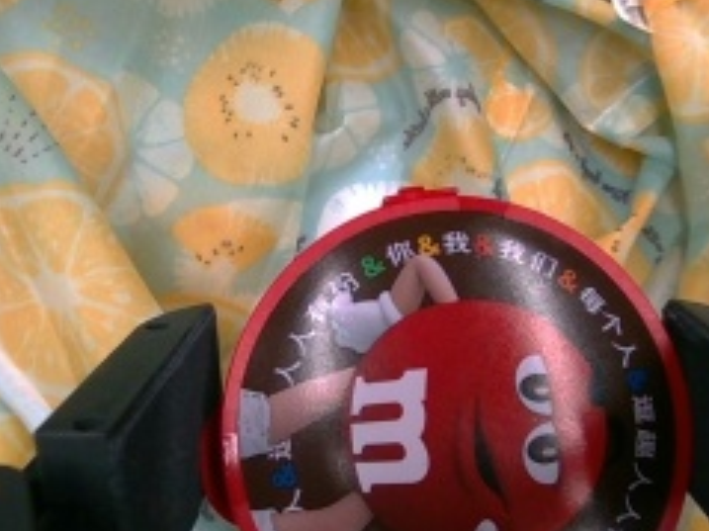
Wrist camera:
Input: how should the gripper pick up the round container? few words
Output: grip opposite sides of the rim, gently
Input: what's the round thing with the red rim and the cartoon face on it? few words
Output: a round M&M's candy container
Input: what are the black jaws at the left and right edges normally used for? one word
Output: gripping
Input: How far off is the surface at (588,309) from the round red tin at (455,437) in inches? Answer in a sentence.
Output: It's about 1.0 inches.
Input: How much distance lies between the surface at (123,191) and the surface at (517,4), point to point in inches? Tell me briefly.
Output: About 5.2 inches.
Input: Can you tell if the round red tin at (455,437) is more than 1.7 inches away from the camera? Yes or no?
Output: Yes
